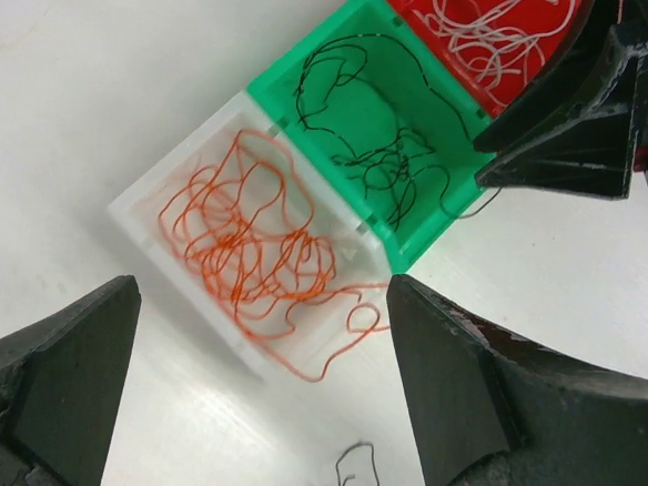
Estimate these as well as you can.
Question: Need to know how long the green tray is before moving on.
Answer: 17.7 centimeters.

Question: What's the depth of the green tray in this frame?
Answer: 40.7 centimeters.

